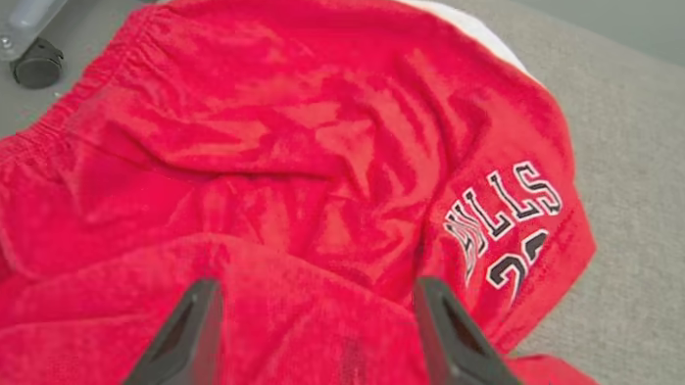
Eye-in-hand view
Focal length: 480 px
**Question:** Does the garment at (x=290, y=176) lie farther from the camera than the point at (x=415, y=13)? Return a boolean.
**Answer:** False

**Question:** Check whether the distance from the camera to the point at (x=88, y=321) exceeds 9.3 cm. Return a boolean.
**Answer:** True

